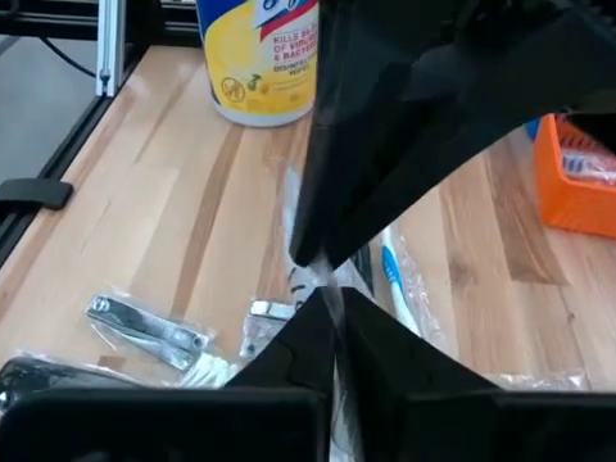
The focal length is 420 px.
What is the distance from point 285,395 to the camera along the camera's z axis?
1.38 inches

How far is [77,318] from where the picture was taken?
0.881 ft

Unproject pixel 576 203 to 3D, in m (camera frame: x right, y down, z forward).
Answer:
(0.192, -0.020, 0.302)

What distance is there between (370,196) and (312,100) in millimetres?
330

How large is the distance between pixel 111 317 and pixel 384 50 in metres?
0.242

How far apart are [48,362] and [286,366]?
24.9 cm

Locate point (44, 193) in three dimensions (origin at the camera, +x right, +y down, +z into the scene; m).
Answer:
(-0.212, -0.030, 0.327)

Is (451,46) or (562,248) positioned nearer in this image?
(451,46)

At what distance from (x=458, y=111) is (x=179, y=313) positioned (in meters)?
0.231

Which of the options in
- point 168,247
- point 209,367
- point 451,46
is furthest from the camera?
point 168,247

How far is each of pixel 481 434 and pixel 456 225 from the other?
1.018 ft

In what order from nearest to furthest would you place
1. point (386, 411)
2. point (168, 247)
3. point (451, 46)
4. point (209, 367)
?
point (386, 411) < point (451, 46) < point (209, 367) < point (168, 247)

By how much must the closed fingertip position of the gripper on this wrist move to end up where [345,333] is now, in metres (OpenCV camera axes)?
(0.000, 0.002, -0.023)

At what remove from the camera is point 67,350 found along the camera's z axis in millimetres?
254

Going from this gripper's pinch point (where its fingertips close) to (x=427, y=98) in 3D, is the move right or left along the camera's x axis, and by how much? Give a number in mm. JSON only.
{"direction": "right", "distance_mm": 20}

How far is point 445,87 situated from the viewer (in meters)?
0.093

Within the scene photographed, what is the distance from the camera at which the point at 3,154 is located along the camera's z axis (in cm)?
150.4

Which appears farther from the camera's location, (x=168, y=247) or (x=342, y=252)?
(x=168, y=247)

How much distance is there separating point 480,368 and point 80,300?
263mm

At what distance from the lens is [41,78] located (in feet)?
5.965

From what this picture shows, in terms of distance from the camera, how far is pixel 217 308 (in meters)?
0.277

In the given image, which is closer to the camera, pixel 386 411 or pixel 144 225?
pixel 386 411

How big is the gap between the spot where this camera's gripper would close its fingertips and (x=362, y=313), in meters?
0.022

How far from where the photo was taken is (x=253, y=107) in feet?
1.252

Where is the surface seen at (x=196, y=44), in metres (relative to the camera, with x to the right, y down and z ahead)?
(-0.132, -0.221, 0.489)

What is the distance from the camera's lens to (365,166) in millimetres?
95

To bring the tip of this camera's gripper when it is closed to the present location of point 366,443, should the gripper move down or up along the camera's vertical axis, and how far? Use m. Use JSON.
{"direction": "down", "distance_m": 0.020}
